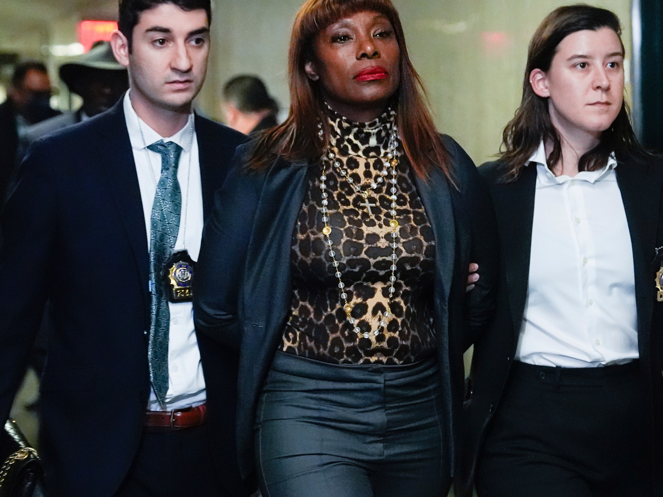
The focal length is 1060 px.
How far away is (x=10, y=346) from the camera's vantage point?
2.75 meters

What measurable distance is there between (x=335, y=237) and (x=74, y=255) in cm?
70

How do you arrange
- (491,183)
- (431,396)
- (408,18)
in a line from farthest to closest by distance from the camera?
(408,18) → (491,183) → (431,396)

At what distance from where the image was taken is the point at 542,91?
316cm

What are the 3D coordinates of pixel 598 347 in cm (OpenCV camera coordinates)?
(73, 27, 289)

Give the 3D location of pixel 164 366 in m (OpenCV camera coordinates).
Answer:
(-0.44, 0.31, 2.79)

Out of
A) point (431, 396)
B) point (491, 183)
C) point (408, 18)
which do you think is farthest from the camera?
point (408, 18)

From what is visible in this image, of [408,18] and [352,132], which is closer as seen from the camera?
[352,132]

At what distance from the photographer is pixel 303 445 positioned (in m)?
2.51

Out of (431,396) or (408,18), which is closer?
(431,396)

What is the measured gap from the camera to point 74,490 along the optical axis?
2.78 m

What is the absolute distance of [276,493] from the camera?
255cm

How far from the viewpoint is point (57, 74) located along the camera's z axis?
6.27m

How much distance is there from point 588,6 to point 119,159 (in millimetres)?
1415

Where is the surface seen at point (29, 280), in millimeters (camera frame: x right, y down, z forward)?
(-766, 82, 2710)

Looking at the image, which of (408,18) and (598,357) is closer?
(598,357)

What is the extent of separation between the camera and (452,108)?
17.2 ft

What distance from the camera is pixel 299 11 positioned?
110 inches

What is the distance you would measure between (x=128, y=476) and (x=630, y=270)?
1.48 metres

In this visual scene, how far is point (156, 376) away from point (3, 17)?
424 centimetres

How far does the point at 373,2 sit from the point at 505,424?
1.23m

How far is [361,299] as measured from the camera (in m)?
2.58

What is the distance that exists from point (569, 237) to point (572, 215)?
0.07m
